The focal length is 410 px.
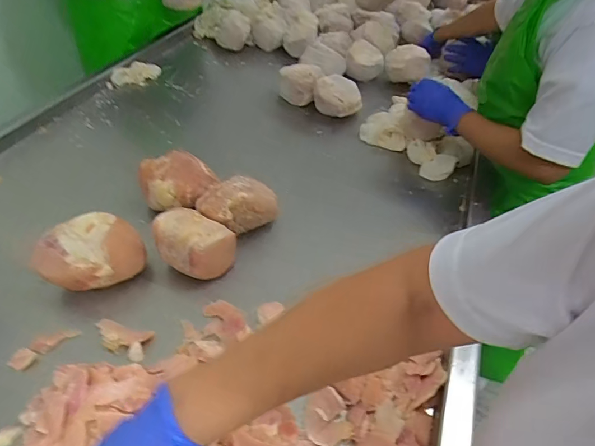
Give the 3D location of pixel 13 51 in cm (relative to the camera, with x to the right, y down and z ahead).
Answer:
(-88.2, -53.2, 127.2)

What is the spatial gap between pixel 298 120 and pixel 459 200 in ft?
1.618

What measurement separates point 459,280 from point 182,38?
138.3 cm

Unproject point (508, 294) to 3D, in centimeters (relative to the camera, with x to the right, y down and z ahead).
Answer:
(13.7, 4.7, 26.7)

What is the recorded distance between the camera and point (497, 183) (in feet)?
2.782

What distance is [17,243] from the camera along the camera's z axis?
30.63 inches

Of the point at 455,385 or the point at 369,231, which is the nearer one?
the point at 455,385

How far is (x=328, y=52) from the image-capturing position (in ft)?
4.101

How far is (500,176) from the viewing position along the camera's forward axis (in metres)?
0.843

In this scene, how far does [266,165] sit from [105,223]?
47.8 centimetres

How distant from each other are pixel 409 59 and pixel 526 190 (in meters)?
0.519

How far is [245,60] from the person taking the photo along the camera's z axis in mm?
1428

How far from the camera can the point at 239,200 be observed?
71.4cm

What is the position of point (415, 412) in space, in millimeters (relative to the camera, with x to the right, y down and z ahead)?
(150, 240, 520)

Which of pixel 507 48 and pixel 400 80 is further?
pixel 400 80

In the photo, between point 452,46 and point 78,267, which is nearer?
point 78,267

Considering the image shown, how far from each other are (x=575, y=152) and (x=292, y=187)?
581 millimetres

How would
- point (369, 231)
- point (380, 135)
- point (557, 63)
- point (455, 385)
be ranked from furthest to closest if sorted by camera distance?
1. point (380, 135)
2. point (369, 231)
3. point (557, 63)
4. point (455, 385)

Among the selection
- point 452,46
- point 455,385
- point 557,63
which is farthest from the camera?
point 452,46

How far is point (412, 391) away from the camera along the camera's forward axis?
532 mm

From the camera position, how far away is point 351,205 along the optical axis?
864 mm

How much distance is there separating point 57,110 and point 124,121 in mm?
176

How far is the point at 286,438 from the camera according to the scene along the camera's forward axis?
504 mm
